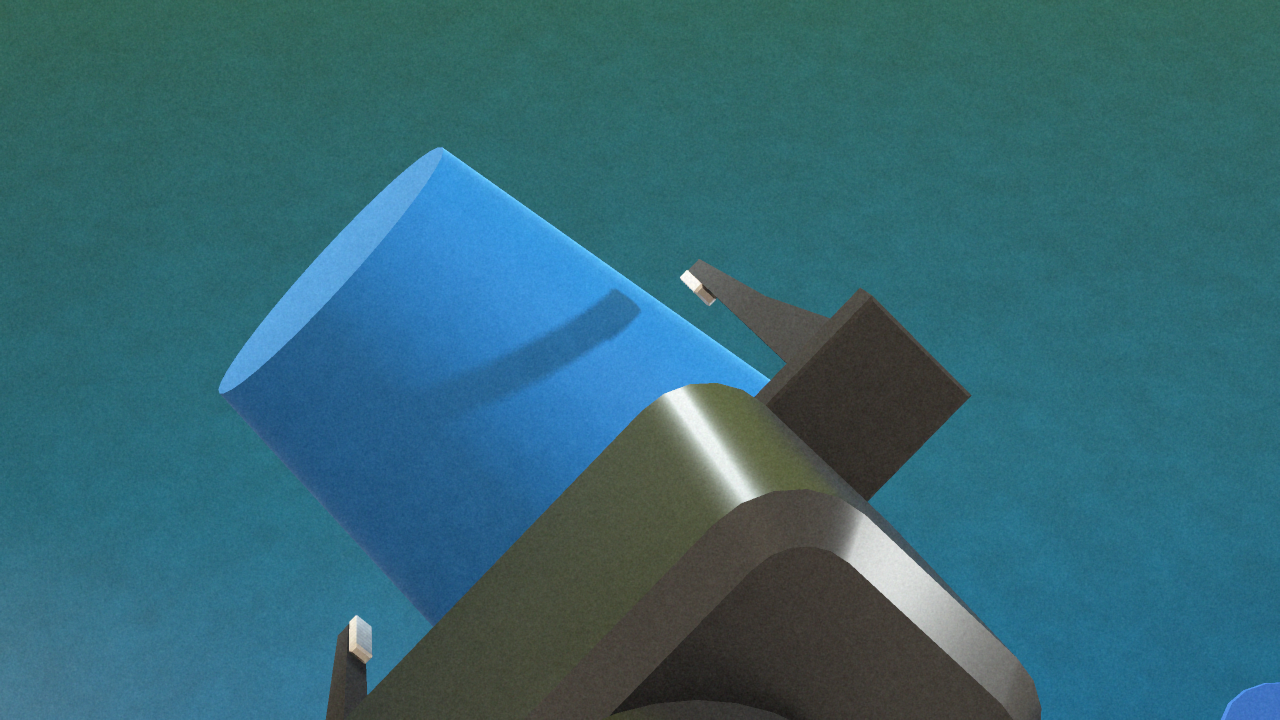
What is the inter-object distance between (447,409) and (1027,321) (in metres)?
2.081

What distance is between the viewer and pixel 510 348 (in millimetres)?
280

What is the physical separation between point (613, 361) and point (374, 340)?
43mm

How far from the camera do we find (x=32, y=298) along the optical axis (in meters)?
2.293

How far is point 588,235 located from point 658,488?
2262 millimetres

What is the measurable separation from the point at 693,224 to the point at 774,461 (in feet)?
7.533

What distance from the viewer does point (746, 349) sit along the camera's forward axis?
7.279 ft

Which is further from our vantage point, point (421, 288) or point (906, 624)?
point (421, 288)

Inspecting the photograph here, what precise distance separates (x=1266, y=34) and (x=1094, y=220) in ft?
2.473

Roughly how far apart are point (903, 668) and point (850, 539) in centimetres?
1.5

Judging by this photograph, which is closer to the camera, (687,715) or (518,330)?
(687,715)

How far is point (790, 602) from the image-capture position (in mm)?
155

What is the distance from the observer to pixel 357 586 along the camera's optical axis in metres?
1.875

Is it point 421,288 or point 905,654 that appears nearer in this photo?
point 905,654

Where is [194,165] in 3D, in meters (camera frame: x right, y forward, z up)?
(-0.720, 2.564, 0.314)

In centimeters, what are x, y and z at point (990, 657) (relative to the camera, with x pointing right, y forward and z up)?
(3.6, 16.3, -3.1)

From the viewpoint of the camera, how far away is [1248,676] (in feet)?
5.853

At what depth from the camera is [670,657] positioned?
0.505 feet

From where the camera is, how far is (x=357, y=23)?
9.628ft

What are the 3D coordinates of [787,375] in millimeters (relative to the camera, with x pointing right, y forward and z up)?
(19, 205, -2)

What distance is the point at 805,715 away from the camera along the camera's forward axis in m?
0.158
